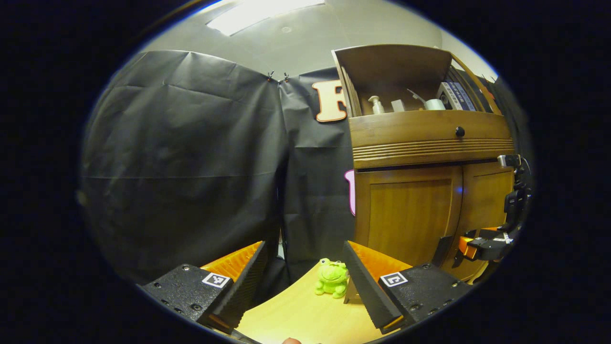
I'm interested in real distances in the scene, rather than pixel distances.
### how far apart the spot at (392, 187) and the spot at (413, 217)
The distance is about 9.9 cm.

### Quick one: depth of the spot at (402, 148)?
27.6 cm from the camera.

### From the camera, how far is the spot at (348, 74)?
Roughly 56.3 cm from the viewpoint.

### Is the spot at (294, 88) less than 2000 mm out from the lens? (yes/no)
Yes.

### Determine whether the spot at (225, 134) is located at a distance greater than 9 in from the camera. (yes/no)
Yes.

